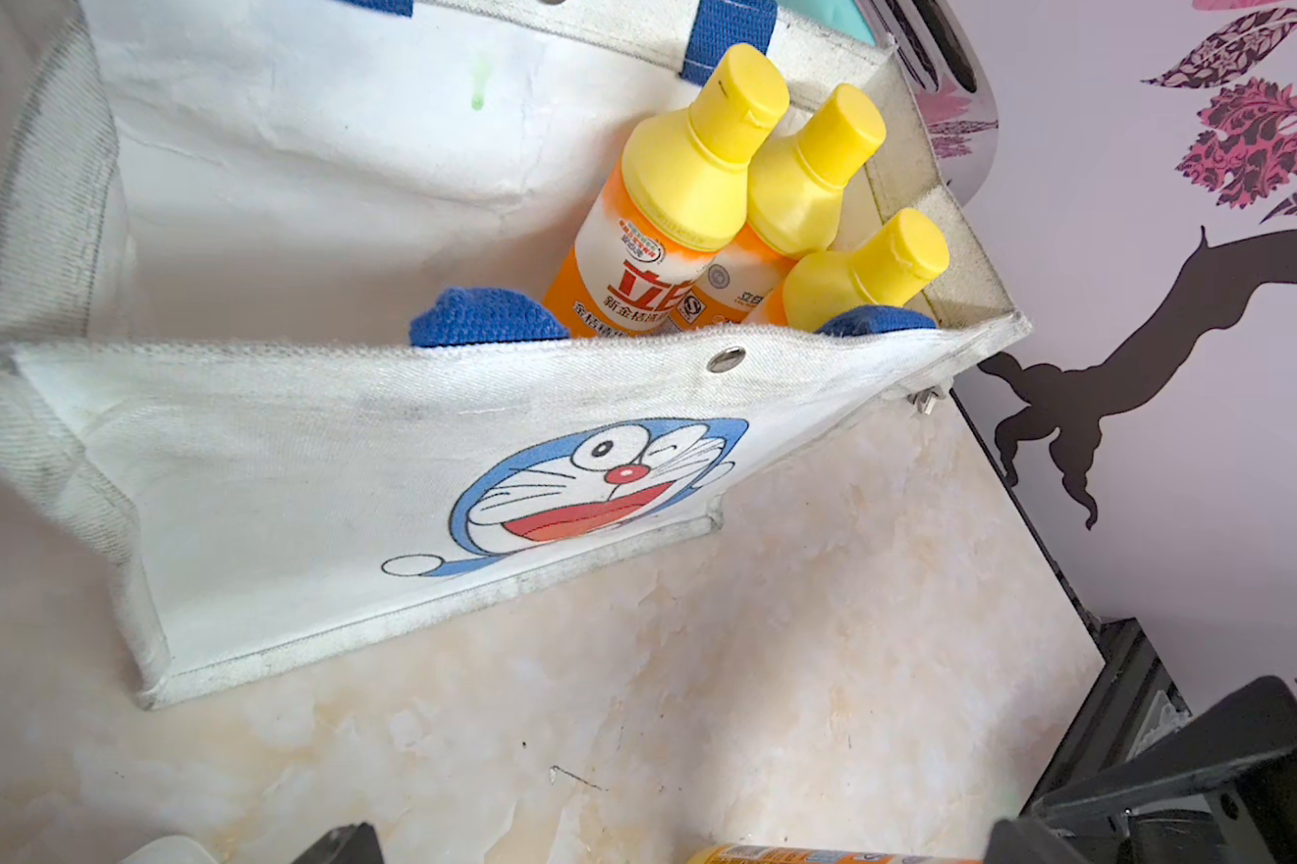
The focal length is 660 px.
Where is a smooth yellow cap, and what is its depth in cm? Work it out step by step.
Location: (739, 109)
Edges: (707, 81), (771, 130)
Span in the image = √((771 − 707)² + (130 − 81)²) = 81 px
Real span ≈ 2.7 cm
Distance from the camera = focal length × real span ÷ span in the image = 660 × 2.7 ÷ 81 = 22.0 cm
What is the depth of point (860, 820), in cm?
43.9
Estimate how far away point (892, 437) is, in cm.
60.2
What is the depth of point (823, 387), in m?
0.232
